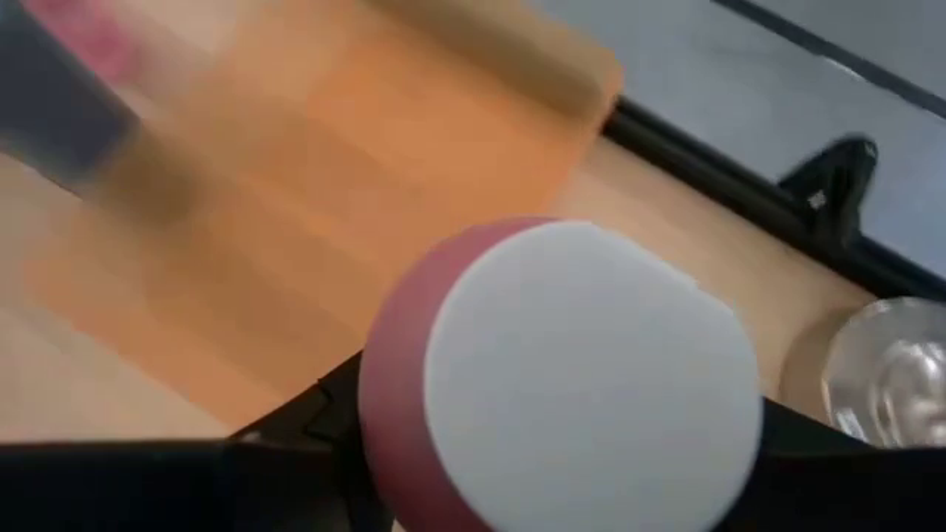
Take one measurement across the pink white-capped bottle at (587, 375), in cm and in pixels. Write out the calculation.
True size: about 5.2 cm
Opposite edges: (361, 375), (757, 375)
Size in the image = 757 - 361 = 396 px
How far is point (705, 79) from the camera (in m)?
1.366
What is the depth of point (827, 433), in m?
0.061
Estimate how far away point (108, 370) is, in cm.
25.6
